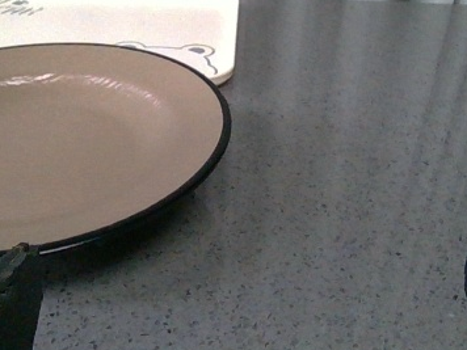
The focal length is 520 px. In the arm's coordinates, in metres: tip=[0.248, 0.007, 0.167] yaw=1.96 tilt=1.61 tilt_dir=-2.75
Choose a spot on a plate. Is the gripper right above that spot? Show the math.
Plate: at (46, 146)
Where the gripper would land: below the picture
Error right in the picture: about -0.105 m
Error up in the picture: about 0.204 m
Picture right, in the arm's axes = (cos(yaw), sin(yaw)) = (cos(1.96), sin(1.96)) = (-0.379, 0.925)
Picture up, in the arm's axes = (-sin(yaw), cos(yaw)) = (-0.925, -0.379)
Move = error right * picture right + error up * picture up = -0.105 * (-0.379, 0.925) + 0.204 * (-0.925, -0.379) = (-0.149, -0.174) m
Goal = tip + move = (0.248, 0.007) + (-0.149, -0.174) = (0.099, -0.167) m
Distance to move = sqrt((-0.149)^2 + (-0.174)^2) = 0.229 m
Lined up (within 0.02 m)? 0.229 >= 0.02, so no
